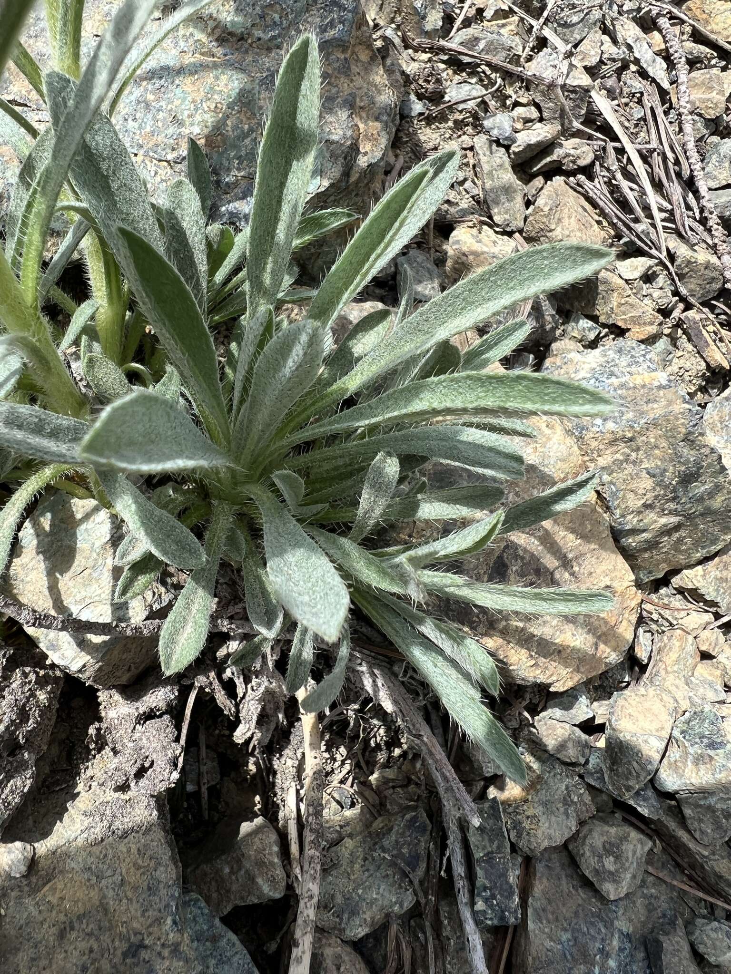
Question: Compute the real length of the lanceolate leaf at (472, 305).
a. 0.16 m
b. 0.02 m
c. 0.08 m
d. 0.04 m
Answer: d

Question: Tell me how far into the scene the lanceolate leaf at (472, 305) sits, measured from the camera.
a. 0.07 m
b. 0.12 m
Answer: b

